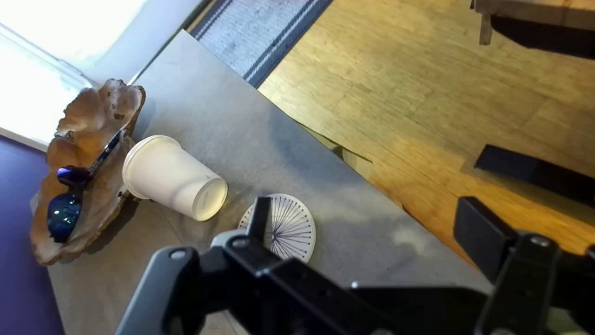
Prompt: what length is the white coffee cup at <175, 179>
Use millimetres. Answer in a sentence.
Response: The estimated length of the white coffee cup at <175, 179> is 131mm.

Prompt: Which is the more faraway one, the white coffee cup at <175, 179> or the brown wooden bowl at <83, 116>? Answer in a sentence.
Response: From the camera's viewpoint, the farther of the white coffee cup at <175, 179> and the brown wooden bowl at <83, 116> is the brown wooden bowl.

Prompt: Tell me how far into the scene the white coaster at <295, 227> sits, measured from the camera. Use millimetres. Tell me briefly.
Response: The white coaster at <295, 227> sits 379mm from the camera.

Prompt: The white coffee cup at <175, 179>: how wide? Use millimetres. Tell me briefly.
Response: The width of the white coffee cup at <175, 179> is 72mm.

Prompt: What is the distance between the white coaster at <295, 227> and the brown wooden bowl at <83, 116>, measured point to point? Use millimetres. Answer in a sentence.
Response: The distance of the white coaster at <295, 227> from the brown wooden bowl at <83, 116> is about 474mm.

